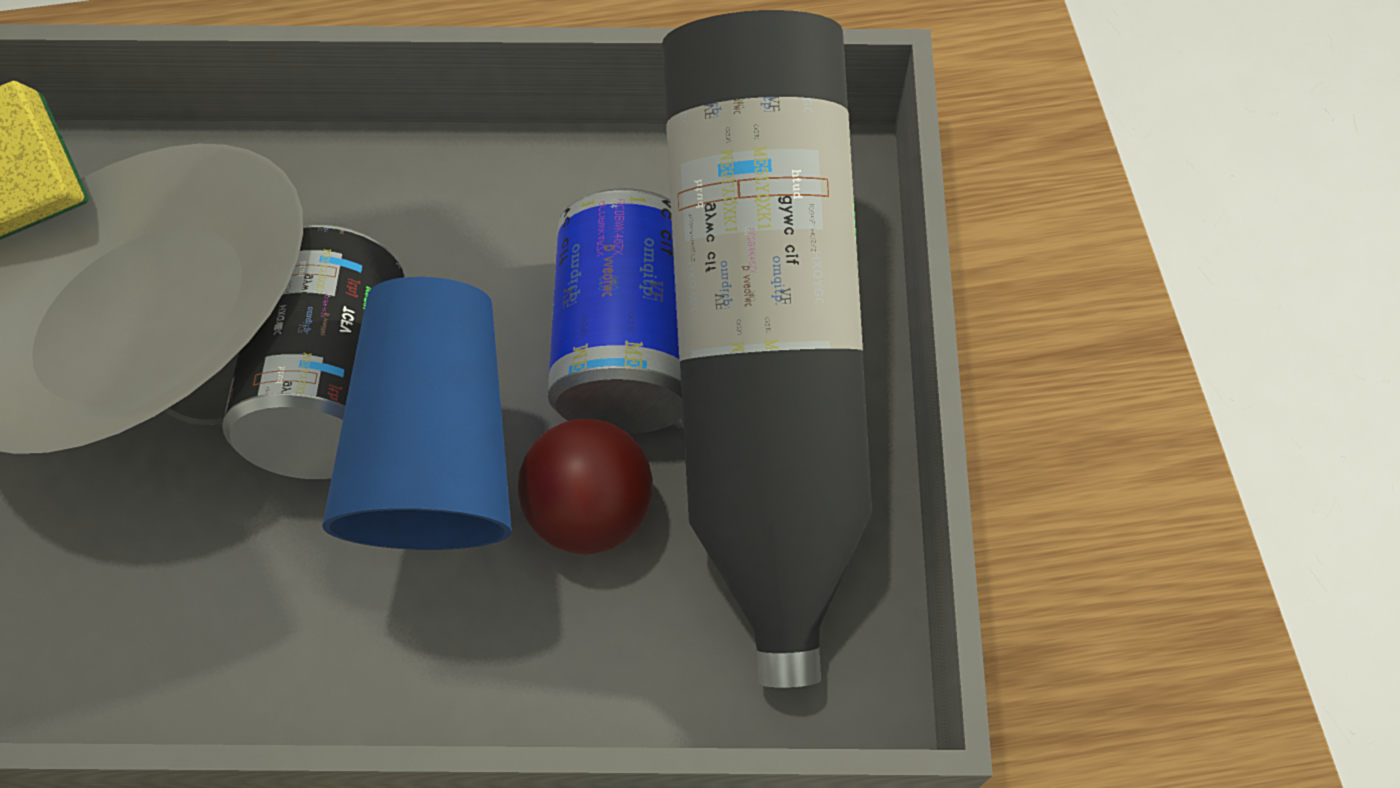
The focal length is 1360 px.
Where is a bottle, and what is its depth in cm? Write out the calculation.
Location: (769, 318)
Endpoints: (679, 354), (861, 343)
Apparent span = sqrt((861 - 679)^2 + (354 - 343)^2) = 182 px
Physical span ≈ 8.5 cm
Distance = focal length * physical span / apparent span = 1360 * 8.5 / 182 = 63.5 cm
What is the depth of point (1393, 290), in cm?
158.4
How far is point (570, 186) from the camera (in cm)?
78.8
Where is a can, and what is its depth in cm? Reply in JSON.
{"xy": [616, 313], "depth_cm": 66.8}
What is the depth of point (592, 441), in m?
0.65
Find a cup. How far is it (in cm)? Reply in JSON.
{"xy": [422, 423], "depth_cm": 58.6}
